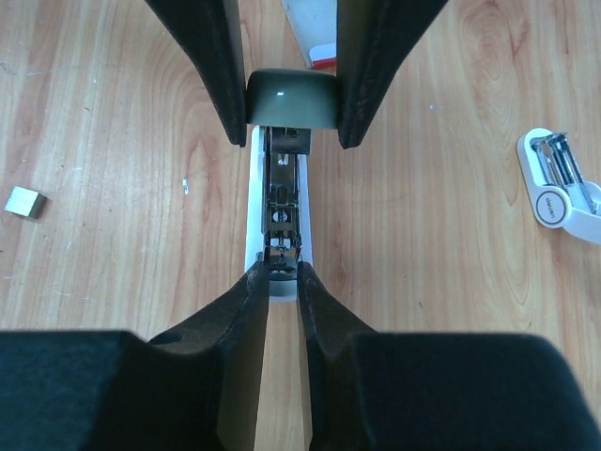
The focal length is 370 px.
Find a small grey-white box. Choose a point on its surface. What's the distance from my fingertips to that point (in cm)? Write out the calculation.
Where the fingertips would meet: at (281, 271), depth: about 14.9 cm
Small grey-white box: at (25, 202), depth: about 18.2 cm
Forward = object depth - fingertip depth = 18.2 - 14.9 = 3.3 cm
Right of the fingertips: about -13.0 cm
Down from the fingertips: about -3.0 cm
Distance = sqrt(forward^2 + right^2 + down^2) = sqrt(3.3^2 + (-13.0)^2 + (-3.0)^2) = 13.7 cm
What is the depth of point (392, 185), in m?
0.223
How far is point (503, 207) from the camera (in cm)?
23.2
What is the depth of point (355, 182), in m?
0.220
